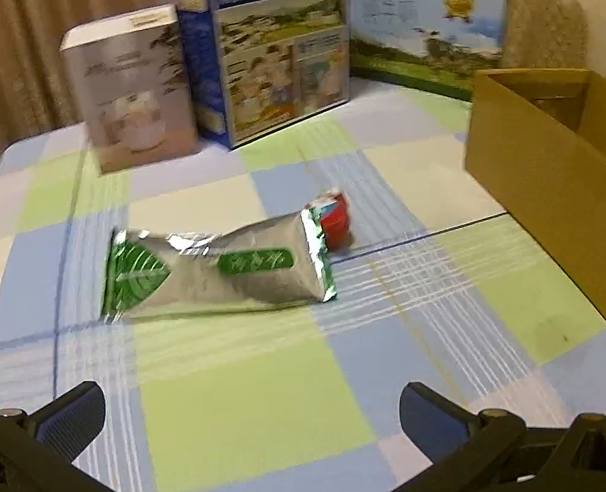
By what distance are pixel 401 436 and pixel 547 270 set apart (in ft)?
0.761

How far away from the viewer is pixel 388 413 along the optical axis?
0.957ft

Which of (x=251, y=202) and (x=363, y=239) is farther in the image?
(x=251, y=202)

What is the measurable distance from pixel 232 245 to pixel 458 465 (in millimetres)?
306

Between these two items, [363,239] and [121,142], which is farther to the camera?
[121,142]

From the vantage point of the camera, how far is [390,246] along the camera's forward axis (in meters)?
0.426

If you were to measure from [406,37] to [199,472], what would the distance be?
67.3cm

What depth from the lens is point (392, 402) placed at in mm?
298

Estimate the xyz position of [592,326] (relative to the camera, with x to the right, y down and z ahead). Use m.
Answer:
(0.261, 0.065, 0.339)

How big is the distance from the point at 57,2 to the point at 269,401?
4.739ft

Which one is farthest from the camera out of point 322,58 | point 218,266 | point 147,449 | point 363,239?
point 322,58

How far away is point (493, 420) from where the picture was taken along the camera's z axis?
90 millimetres

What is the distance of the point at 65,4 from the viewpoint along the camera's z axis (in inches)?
45.70

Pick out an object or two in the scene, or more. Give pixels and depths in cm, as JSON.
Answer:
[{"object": "checked tablecloth", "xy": [248, 425], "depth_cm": 28.7}, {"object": "silver pouch", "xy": [216, 272], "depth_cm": 35.5}]

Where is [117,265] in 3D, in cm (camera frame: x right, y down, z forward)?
(-15.9, 1.5, 36.7)

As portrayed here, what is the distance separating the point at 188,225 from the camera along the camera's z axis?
45.5 centimetres

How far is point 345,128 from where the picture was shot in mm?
604

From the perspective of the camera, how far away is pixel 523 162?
16.25 inches
